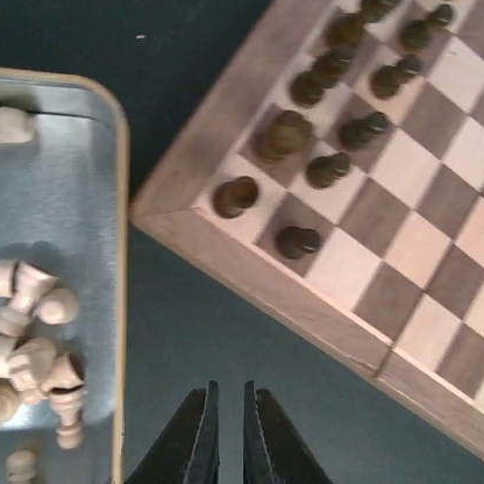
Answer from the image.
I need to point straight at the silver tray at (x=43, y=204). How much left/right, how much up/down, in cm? 8.9 centimetres left; 0.1 centimetres up
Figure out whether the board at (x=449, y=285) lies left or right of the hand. right
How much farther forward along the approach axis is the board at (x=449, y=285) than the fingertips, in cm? roughly 13.6 centimetres
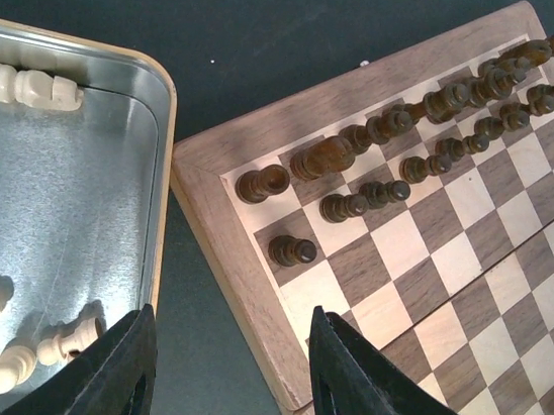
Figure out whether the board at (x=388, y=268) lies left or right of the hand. right
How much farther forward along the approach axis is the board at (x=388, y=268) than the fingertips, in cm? roughly 10.9 centimetres
